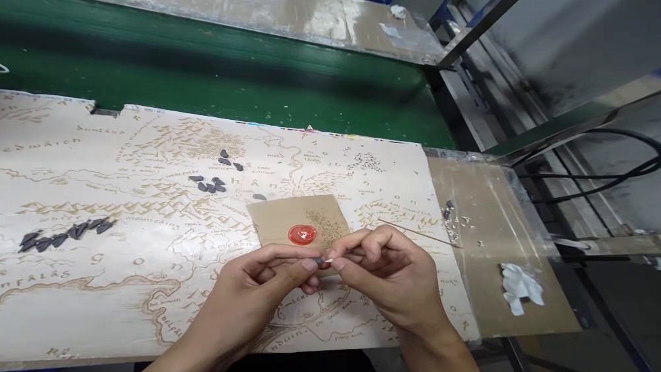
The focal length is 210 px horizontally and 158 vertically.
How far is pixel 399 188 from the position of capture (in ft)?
1.342

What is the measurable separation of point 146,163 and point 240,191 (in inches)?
5.80

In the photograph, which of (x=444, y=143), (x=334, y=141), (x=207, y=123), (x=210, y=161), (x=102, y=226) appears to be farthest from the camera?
(x=444, y=143)

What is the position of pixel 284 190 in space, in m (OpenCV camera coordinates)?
(-0.073, 0.010, 0.321)

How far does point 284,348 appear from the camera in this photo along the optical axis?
20.8 centimetres

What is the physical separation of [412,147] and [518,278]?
0.339 meters

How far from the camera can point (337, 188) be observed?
360 mm

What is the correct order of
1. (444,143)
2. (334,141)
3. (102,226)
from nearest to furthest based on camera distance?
(102,226) < (334,141) < (444,143)

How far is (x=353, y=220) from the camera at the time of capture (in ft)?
1.106

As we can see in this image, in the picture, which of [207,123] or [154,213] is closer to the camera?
[154,213]

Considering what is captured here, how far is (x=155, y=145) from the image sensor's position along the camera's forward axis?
28.0 cm

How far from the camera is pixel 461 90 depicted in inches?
27.42

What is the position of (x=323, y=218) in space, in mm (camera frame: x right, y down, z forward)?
(-11, 66, 312)

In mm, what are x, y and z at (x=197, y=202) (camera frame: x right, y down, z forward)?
(-187, 30, 261)

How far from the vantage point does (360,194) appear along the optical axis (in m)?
0.370

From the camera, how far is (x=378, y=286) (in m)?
0.173

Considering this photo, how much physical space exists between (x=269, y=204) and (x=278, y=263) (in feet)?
0.385

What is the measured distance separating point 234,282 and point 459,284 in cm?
34.9

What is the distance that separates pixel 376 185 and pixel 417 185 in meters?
0.086

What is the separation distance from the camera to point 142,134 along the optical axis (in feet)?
0.918

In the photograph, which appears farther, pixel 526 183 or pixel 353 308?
pixel 526 183

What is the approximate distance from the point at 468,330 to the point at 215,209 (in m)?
0.426

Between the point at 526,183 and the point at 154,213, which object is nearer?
the point at 154,213
